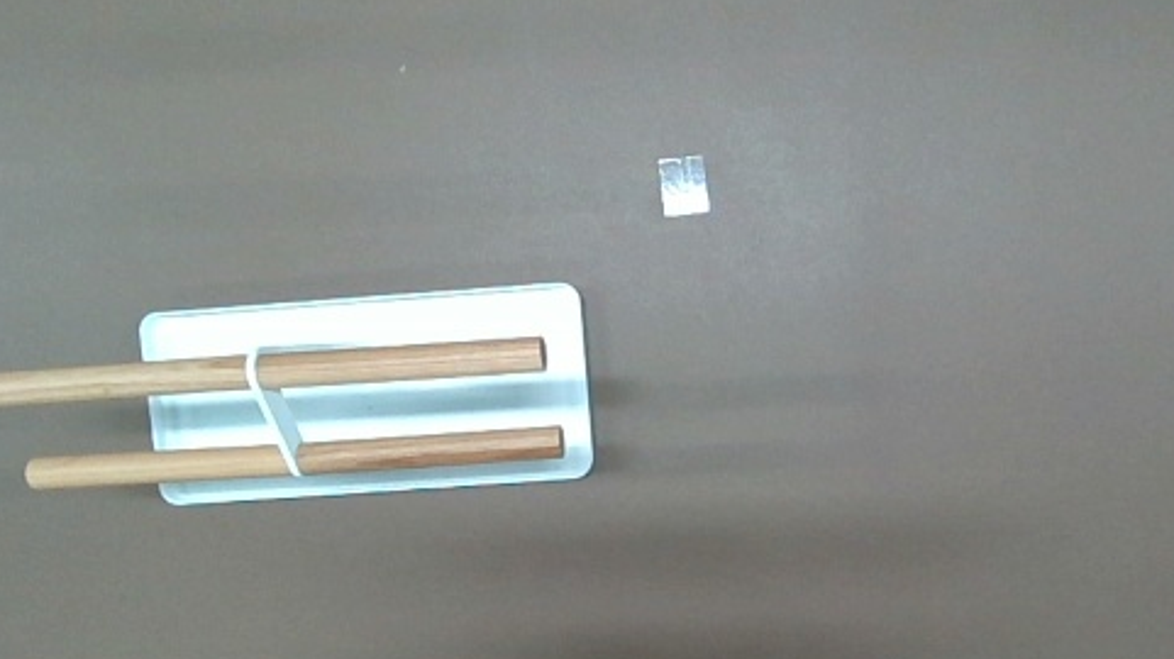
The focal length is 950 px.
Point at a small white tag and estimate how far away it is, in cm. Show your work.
Position in the image: (687, 189)
Opposite edges: (680, 156), (686, 216)
Apparent span = sqrt((686 - 680)^2 + (216 - 156)^2) = 60 px
Actual span: about 3.2 cm
Distance from the camera = focal length * actual span / apparent span = 950 * 3.2 / 60 = 50.7 cm
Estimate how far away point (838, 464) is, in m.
0.518
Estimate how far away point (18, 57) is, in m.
0.503
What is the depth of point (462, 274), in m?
0.511
